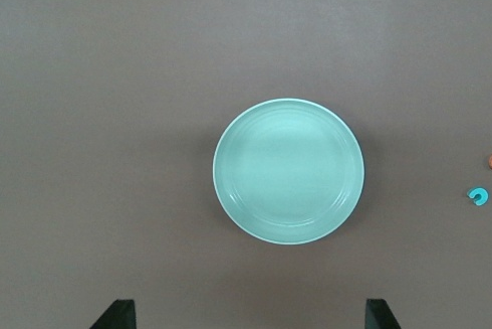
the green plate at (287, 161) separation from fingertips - 36.8 centimetres.
